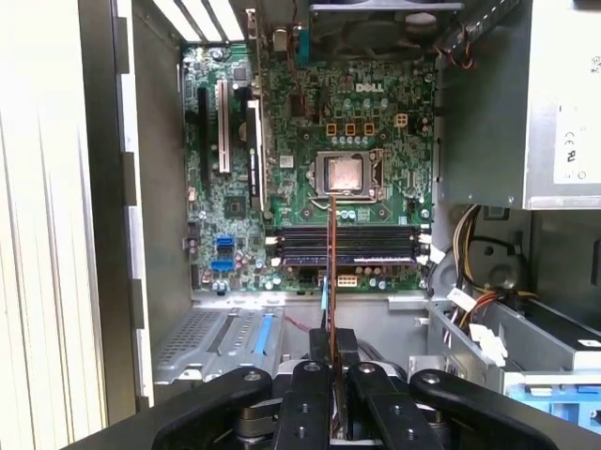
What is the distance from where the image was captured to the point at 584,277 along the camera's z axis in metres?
0.29

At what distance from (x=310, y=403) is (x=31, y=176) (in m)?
0.42

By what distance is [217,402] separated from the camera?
0.10 meters

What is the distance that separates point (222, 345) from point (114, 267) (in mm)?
116

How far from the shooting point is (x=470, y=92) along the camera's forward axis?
0.30 metres

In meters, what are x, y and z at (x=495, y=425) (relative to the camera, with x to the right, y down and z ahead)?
(0.047, 0.048, 0.090)

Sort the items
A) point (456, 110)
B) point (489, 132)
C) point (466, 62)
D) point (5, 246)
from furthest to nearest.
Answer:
point (5, 246), point (456, 110), point (466, 62), point (489, 132)

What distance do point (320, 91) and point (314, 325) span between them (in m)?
0.24

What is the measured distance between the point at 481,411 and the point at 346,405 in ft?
0.14

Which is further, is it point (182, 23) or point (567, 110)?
point (182, 23)

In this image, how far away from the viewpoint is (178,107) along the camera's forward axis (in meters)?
0.36

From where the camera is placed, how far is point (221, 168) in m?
0.35

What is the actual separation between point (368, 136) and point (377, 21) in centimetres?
13.4

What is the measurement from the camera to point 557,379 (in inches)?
9.16

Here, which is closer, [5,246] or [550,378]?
[550,378]

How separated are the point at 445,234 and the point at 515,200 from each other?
0.484 ft

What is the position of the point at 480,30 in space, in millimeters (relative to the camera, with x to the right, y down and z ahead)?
(135, -150, 276)

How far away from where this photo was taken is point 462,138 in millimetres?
319

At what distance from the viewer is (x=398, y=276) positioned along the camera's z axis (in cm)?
38.0

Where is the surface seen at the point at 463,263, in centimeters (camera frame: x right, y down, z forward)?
(16.5, 3.6, 37.7)

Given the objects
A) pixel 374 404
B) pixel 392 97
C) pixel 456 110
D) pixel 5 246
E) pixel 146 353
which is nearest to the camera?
pixel 374 404

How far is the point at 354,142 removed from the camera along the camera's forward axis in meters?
0.36

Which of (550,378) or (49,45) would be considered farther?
(49,45)
